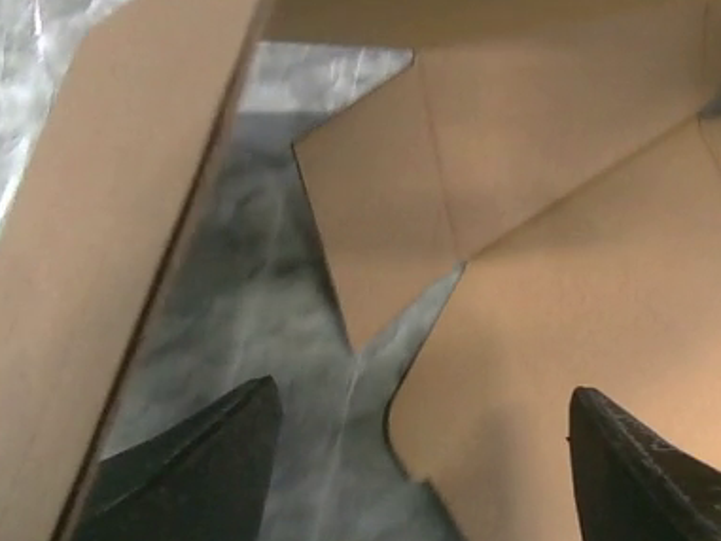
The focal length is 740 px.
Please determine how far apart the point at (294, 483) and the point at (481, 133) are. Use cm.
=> 10.2 centimetres.
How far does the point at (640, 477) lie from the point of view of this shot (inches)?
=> 3.5 inches.
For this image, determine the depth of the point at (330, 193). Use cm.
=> 18.4 centimetres.
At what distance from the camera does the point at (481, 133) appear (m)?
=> 0.200 metres.
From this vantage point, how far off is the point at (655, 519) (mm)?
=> 79 millimetres.
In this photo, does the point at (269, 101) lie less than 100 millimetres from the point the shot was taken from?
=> No.
